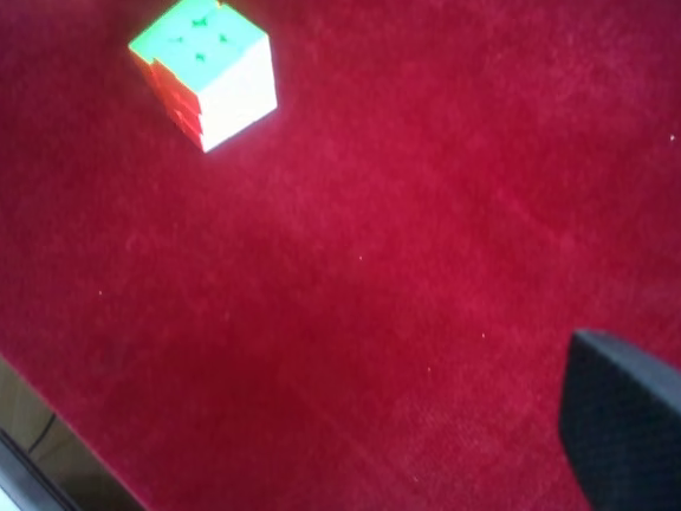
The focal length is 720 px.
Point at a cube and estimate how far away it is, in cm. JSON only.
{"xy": [203, 58], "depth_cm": 39.5}
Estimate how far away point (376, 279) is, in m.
0.396
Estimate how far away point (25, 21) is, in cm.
48.3
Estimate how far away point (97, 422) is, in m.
0.358
